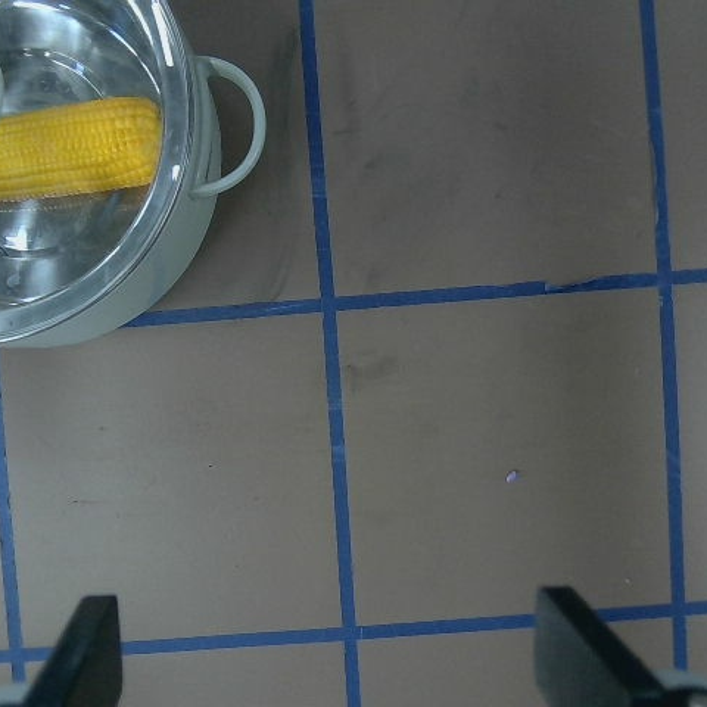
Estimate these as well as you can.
Required end-effector translation to the corn at 96,146?
A: 4 in right, 6 in down, 10 in forward
B: 4 in right, 6 in up, 10 in forward
C: 4 in left, 6 in up, 10 in forward
D: 4 in left, 6 in down, 10 in forward
C
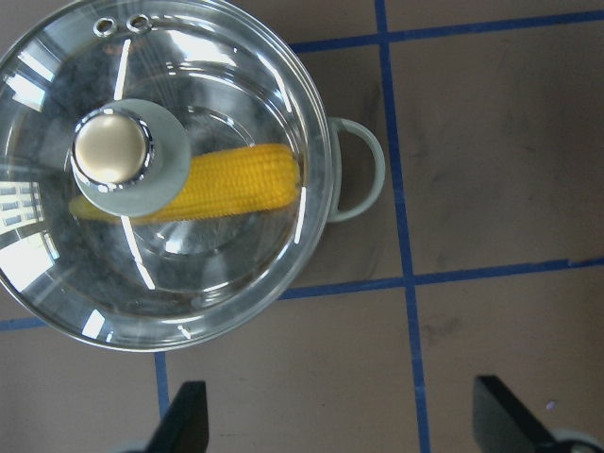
Required end-effector translation to the lid at 120,92?
A: 6 in left, 6 in down, 8 in forward
B: 6 in right, 6 in down, 8 in forward
C: 6 in right, 6 in up, 8 in forward
D: 6 in left, 6 in up, 8 in forward
D
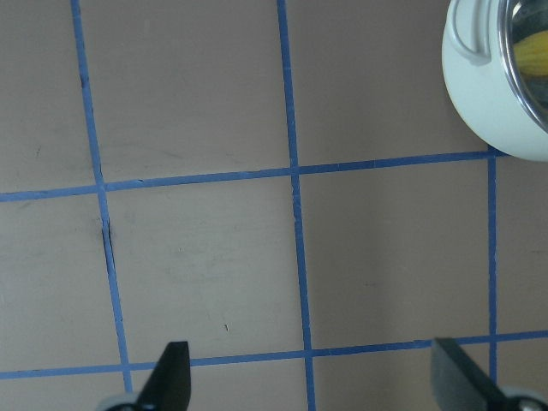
Required end-effector translation to the lid at 522,17?
A: 10 in right, 9 in down, 11 in forward
B: 10 in right, 9 in up, 11 in forward
C: 10 in left, 9 in up, 11 in forward
D: 10 in left, 9 in down, 11 in forward
B
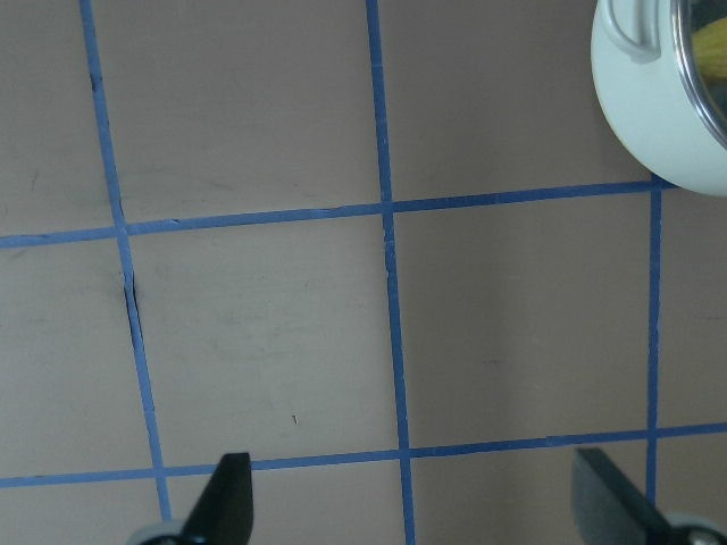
Required end-effector translation to the pot at 665,114?
A: 8 in left, 6 in down, 8 in forward
B: 8 in right, 6 in down, 8 in forward
C: 8 in left, 6 in up, 8 in forward
D: 8 in right, 6 in up, 8 in forward
D
